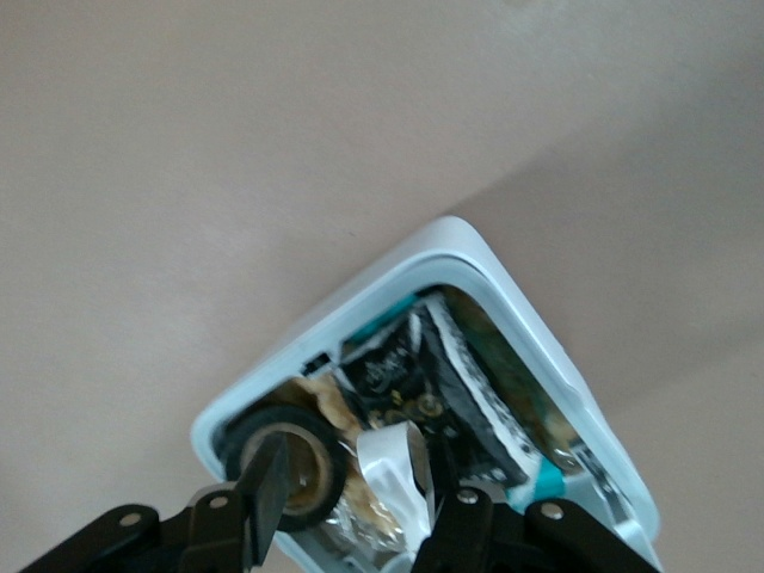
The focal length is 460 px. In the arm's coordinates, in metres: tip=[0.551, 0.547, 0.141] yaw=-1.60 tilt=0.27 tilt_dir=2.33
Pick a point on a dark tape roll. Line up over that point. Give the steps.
Dark tape roll: at (316, 453)
Going straight down, the gripper lands at: (366, 424)
Error right in the picture ≈ -0.021 m
Error up in the picture ≈ -0.014 m
Picture right, in the arm's axes = (cos(yaw), sin(yaw)) = (cos(-1.60), sin(-1.60)) = (-0.029, -1.000)
Picture up, in the arm's axes = (-sin(yaw), cos(yaw)) = (1.000, -0.029)
Move = error right × picture right + error up × picture up = -0.021 × (-0.029, -1.000) + (-0.014) × (1.000, -0.029) = (-0.013, 0.021) m
Goal = tip + move = (0.551, 0.547) + (-0.013, 0.021) = (0.538, 0.568) m
Distance to move = √((-0.013)² + 0.021²) = 0.025 m
Lined up to begin with (within 0.02 m)? 0.025 ≥ 0.02, so no
